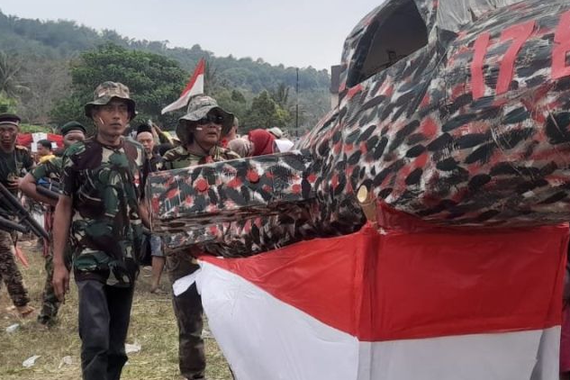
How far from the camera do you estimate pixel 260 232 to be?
3487 mm

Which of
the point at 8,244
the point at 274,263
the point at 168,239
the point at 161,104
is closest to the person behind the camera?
the point at 274,263

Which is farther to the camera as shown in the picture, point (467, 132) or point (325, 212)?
point (325, 212)

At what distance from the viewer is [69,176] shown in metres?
4.65

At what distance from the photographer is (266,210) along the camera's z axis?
311 cm

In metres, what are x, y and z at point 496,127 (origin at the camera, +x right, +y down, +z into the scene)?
(0.55, -0.16, 2.13)

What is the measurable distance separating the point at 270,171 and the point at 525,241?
0.95 meters

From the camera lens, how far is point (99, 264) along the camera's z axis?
4.53 meters

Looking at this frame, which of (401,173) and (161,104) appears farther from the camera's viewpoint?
(161,104)

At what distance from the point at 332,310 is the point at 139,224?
92.0 inches

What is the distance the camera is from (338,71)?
3.13 meters

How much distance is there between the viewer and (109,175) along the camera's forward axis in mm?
4662

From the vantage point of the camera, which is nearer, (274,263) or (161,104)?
(274,263)

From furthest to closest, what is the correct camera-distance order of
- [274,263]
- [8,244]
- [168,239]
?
[8,244] → [168,239] → [274,263]

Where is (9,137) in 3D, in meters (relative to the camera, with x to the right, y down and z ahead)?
(-3.15, -0.61, 8.77)

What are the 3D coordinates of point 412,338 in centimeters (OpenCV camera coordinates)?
(42, 50, 270)

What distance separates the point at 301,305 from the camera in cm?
301

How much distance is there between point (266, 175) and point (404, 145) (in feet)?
2.60

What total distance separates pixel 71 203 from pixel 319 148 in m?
2.28

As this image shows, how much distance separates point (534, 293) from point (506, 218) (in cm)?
64

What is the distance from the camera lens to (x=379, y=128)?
8.28 ft

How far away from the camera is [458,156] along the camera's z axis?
2234 mm

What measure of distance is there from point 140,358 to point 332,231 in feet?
13.5
